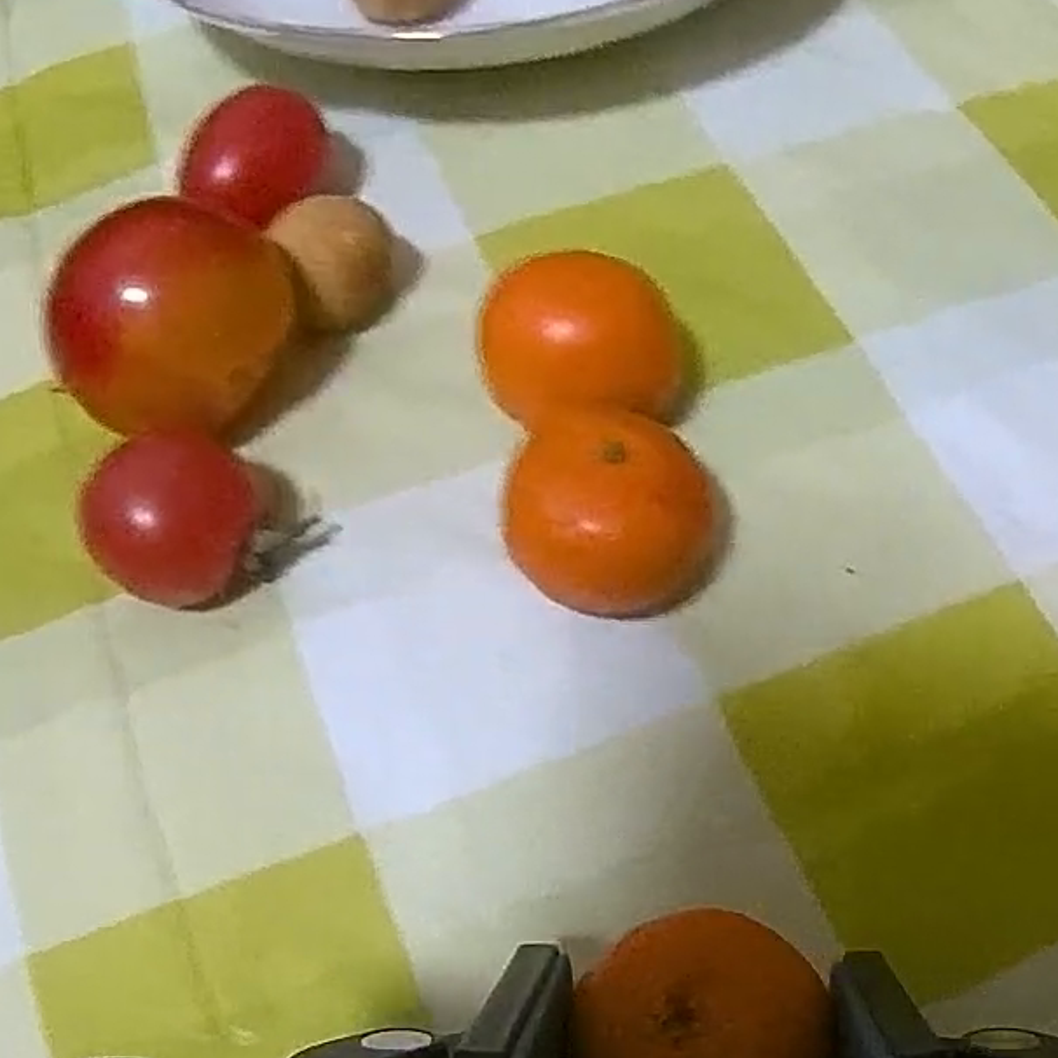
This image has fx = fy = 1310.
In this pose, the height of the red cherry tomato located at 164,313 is 1.5 in.
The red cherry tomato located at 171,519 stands 0.9 in high.
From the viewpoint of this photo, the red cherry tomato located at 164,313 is 7.5 in away.
